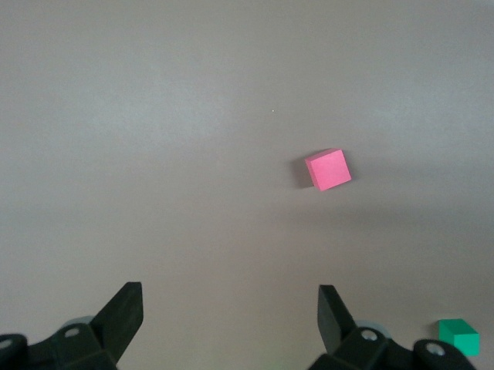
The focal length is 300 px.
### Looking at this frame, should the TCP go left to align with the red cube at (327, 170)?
no

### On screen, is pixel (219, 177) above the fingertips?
yes

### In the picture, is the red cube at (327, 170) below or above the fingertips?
above

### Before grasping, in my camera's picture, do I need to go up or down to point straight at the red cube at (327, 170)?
up

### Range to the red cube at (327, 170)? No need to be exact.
about 54 cm

